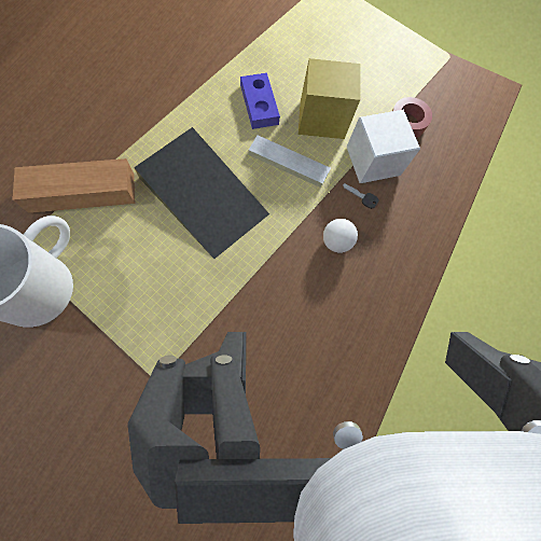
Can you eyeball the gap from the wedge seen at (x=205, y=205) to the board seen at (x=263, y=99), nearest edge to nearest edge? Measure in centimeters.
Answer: approx. 6.8 cm
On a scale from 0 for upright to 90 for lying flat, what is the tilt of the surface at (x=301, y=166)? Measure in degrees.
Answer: approx. 88°
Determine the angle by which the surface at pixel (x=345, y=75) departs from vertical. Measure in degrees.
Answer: approx. 90°
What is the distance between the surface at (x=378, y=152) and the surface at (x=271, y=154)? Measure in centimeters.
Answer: approx. 13.3 cm
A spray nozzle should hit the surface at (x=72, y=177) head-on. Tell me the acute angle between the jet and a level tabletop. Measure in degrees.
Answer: approx. 90°
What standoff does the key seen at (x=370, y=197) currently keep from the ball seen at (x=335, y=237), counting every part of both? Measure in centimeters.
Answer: approx. 4.8 cm
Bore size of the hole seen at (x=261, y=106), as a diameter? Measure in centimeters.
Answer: approx. 1.9 cm
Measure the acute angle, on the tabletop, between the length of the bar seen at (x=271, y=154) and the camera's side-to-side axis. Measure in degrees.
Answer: approx. 26°
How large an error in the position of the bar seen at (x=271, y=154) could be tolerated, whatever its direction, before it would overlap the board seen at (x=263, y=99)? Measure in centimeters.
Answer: approx. 1.8 cm
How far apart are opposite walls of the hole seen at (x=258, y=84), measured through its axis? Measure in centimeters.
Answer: approx. 1.7 cm
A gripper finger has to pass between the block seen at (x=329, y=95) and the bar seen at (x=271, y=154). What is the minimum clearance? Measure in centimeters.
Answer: approx. 3.5 cm
